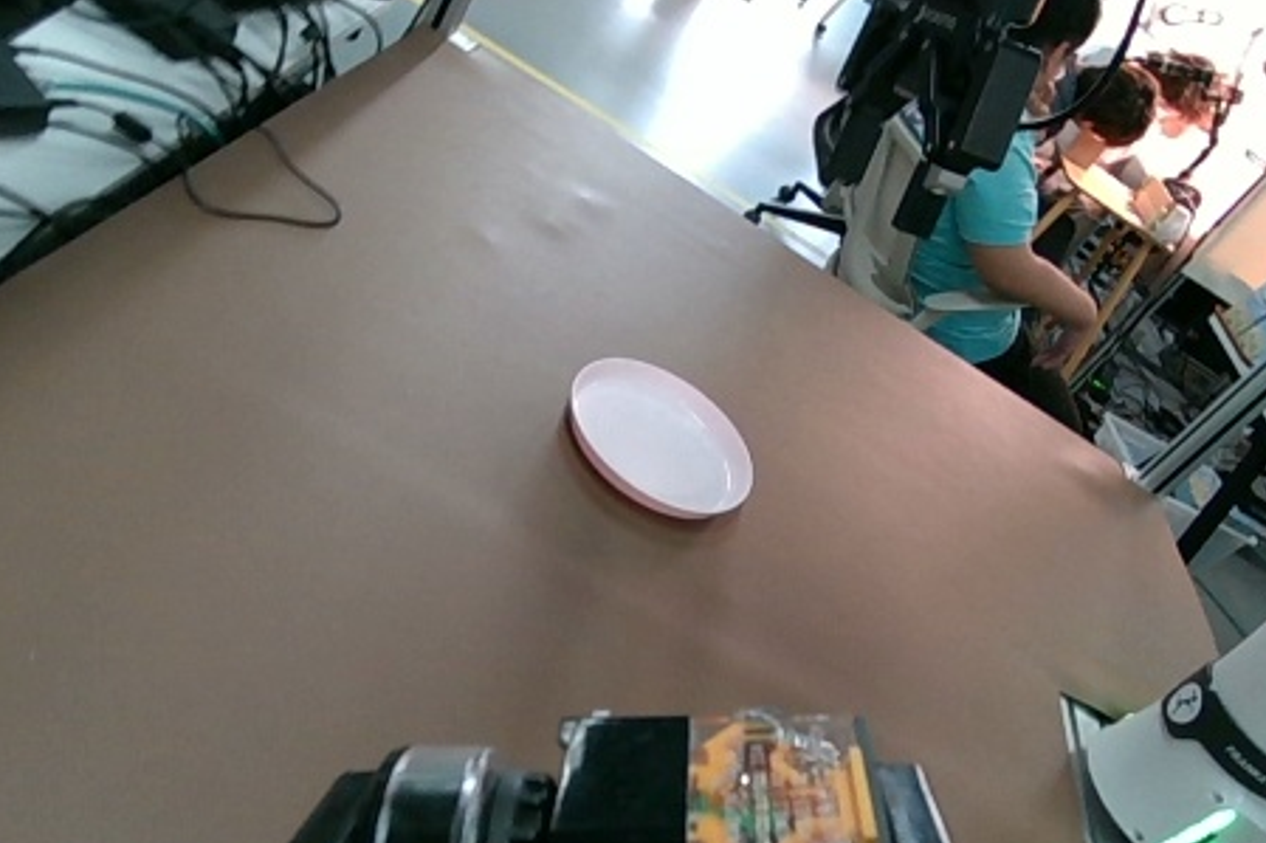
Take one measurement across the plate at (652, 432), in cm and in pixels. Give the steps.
Physical size: about 19.4 cm
Edges: (570, 395), (751, 486)
Size in pixels = sqrt((751 - 570)^2 + (486 - 395)^2) = 203 px
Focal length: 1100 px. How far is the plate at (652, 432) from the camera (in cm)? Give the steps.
Depth = focal length * physical size / size in pixels = 1100 * 19.4 / 203 = 105.1 cm
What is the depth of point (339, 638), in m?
0.691
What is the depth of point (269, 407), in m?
0.804
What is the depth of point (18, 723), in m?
0.549
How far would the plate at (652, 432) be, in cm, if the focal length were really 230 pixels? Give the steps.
Depth = focal length * physical size / size in pixels = 230 * 19.4 / 203 = 22.0 cm
